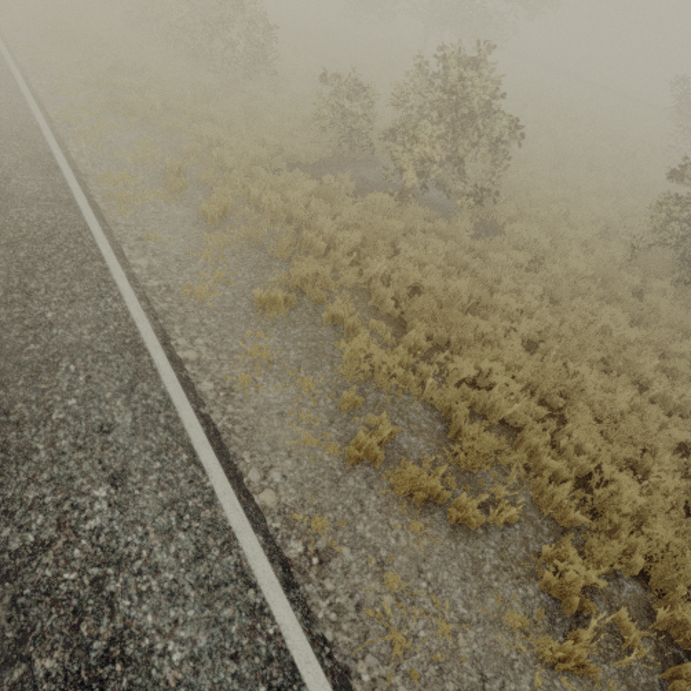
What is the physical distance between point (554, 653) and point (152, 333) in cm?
584

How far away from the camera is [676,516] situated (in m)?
5.67

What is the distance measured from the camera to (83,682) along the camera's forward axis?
11.0 feet

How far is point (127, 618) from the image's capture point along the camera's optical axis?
3.68 metres

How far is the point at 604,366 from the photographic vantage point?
752cm

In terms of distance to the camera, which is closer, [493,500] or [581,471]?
[493,500]

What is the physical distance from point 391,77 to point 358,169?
1321 cm

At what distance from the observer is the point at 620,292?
8915 millimetres

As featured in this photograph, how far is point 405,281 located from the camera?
341 inches

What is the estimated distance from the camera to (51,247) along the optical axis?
6866 millimetres

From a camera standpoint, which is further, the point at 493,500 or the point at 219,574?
the point at 493,500

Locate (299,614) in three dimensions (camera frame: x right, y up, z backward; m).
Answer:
(-0.41, -2.39, -4.04)

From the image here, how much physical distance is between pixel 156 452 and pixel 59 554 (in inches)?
47.0

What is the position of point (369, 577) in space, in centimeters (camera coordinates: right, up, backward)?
(24, -231, -452)

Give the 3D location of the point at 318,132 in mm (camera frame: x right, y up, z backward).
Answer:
(-822, 6556, -13269)

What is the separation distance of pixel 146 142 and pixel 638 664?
12794mm

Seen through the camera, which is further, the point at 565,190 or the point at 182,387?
the point at 565,190

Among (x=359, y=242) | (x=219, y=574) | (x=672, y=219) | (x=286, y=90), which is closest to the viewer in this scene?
(x=219, y=574)

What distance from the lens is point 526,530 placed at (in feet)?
17.3

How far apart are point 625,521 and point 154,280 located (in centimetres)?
745

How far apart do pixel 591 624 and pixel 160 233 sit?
27.6 ft

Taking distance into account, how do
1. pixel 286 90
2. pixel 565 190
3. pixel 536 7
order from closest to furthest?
pixel 565 190 → pixel 286 90 → pixel 536 7

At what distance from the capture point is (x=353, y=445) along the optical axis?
17.9 feet
